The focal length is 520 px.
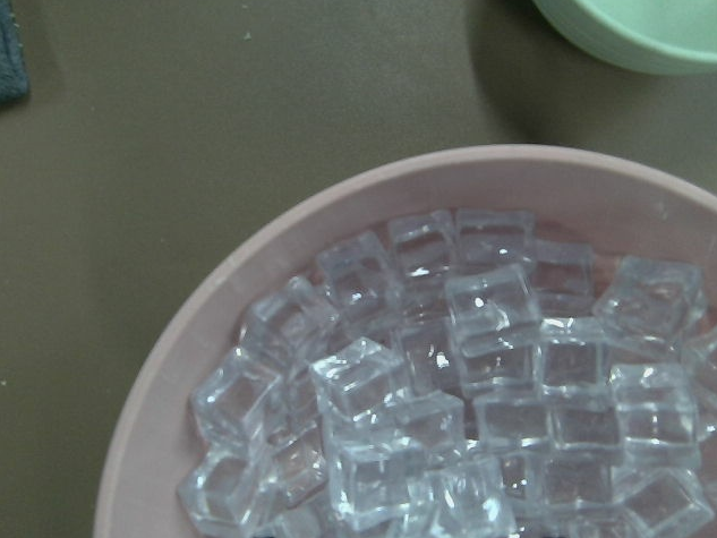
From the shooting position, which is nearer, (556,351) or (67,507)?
(556,351)

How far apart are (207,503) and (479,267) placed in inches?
4.33

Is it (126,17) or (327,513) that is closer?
(327,513)

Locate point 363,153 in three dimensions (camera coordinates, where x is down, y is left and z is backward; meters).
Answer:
(-0.049, -0.002, -0.223)

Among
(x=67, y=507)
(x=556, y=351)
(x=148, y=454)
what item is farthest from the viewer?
(x=67, y=507)

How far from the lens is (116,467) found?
124mm

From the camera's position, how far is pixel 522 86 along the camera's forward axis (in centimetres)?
22.3

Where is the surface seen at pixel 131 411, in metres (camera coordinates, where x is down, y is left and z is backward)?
(0.034, 0.053, -0.124)

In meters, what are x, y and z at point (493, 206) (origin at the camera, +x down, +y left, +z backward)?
(-0.019, -0.041, -0.159)

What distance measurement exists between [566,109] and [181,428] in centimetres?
19.5

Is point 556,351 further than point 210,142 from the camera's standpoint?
No

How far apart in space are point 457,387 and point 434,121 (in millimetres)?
114

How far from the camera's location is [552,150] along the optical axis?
122 mm

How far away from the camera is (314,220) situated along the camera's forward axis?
128mm

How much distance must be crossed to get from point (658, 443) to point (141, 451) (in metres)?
0.15

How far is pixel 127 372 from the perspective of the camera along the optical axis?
0.22 m

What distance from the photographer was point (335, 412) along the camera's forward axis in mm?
171

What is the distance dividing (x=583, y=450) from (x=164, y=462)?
0.12 meters

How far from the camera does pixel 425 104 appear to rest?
22.3 centimetres

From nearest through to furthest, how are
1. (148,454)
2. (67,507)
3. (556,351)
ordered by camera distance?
(148,454) → (556,351) → (67,507)

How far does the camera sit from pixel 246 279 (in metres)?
0.13

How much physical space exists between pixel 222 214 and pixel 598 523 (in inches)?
7.03

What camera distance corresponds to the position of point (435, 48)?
0.22 metres
